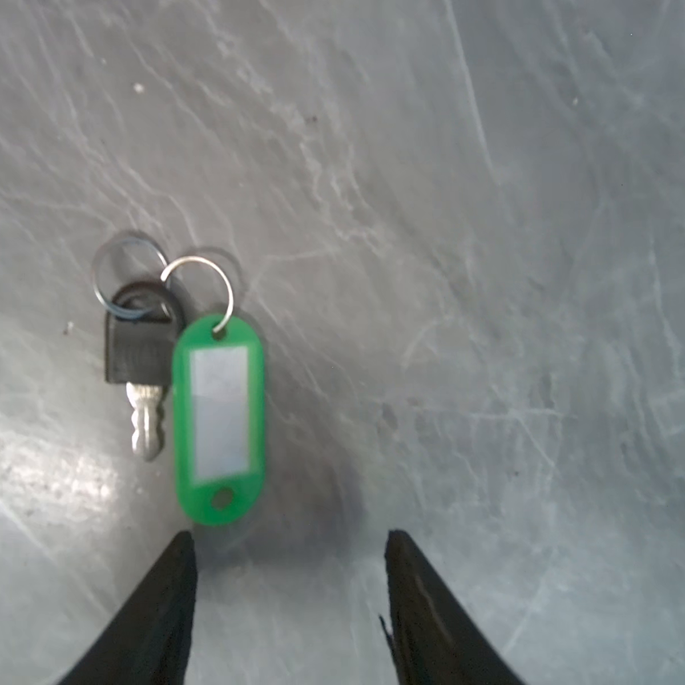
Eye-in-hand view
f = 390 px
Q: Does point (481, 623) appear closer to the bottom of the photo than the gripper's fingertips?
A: Yes.
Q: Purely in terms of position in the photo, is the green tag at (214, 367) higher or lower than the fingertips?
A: Higher.
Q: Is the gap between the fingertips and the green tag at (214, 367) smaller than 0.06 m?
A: Yes.
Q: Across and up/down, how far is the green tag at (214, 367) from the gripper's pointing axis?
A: Left by 0.017 m, up by 0.038 m.
